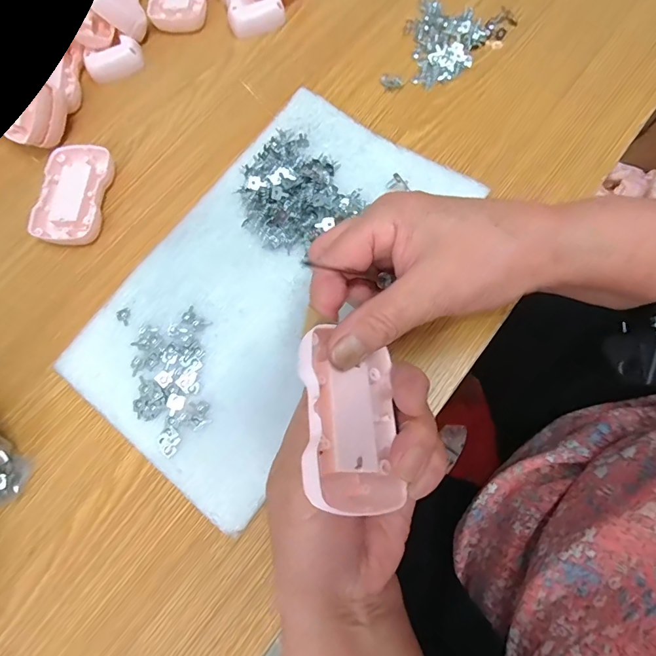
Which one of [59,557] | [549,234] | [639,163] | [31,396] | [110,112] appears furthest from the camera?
[639,163]

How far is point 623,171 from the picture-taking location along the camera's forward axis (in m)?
0.926

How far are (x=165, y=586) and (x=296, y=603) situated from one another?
0.371 feet

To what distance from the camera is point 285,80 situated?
1.239 feet

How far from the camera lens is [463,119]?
1.135 feet

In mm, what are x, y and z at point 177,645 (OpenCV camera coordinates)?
(-94, 198, 252)

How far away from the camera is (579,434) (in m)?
0.315

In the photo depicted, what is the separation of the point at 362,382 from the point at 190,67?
14.20 inches

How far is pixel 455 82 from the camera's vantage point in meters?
0.361

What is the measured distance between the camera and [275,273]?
1.006ft

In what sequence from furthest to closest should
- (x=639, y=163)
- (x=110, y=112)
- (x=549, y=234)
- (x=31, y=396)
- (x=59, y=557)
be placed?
1. (x=639, y=163)
2. (x=110, y=112)
3. (x=31, y=396)
4. (x=59, y=557)
5. (x=549, y=234)

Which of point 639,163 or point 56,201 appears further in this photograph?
point 639,163

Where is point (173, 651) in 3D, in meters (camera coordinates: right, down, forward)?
(-0.096, 0.201, 0.252)

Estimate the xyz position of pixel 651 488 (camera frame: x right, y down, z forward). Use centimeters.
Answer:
(17.1, 8.5, 21.5)

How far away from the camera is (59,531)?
10.96 inches

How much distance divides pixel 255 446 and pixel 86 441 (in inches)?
5.08

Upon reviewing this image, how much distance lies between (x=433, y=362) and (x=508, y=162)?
0.181 meters

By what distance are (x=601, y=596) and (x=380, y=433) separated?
0.496ft

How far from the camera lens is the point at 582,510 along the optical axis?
10.20 inches

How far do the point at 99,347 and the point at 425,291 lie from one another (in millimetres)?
245

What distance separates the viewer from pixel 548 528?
0.882 feet

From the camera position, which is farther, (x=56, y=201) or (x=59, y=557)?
(x=56, y=201)
